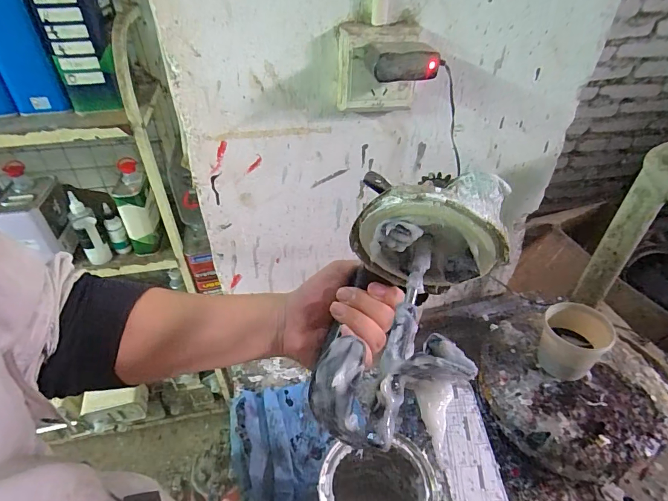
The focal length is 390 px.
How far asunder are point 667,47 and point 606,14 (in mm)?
869

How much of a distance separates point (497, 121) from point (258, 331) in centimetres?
39.4

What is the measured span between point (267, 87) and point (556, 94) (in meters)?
0.353

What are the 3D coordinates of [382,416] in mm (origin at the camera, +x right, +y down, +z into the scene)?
(28, 98, 229)

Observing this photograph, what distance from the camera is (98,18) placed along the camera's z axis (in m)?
0.651

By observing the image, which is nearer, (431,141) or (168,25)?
(168,25)

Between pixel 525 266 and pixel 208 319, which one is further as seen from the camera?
pixel 525 266

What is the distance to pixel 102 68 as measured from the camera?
2.285ft

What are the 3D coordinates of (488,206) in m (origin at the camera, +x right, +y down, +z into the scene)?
(0.102, -0.029, 0.256)

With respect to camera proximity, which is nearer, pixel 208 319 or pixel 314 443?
pixel 208 319

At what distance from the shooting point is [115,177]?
105.5cm

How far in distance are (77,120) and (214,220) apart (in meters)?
0.422

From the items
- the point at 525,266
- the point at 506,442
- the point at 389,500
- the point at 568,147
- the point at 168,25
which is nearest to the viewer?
the point at 168,25

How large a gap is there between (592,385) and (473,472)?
0.388m

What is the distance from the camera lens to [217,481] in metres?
1.146

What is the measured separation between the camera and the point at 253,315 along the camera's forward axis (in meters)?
0.383

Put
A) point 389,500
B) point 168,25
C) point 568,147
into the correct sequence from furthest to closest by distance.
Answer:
point 568,147 > point 389,500 > point 168,25

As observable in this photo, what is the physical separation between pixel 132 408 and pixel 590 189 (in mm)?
1730

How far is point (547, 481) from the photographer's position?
489 mm

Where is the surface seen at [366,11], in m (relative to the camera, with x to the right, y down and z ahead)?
(0.033, -0.241, 0.390)

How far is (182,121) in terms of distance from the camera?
17.57 inches

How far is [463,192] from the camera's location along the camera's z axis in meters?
0.253

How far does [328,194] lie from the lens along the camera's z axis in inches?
21.31
